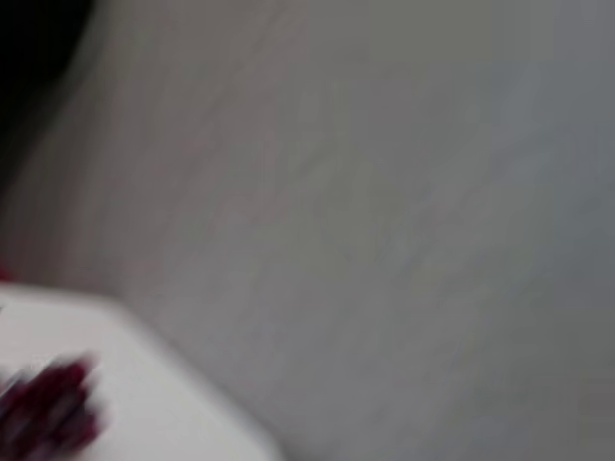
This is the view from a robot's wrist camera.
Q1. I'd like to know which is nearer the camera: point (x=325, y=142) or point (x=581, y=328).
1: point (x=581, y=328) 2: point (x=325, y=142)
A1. 1

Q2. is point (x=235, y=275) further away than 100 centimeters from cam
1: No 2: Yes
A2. 1

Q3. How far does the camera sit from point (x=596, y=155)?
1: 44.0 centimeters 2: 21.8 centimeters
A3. 1

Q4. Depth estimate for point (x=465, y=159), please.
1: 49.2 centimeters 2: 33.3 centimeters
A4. 1

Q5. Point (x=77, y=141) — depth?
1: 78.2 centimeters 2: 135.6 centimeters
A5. 1

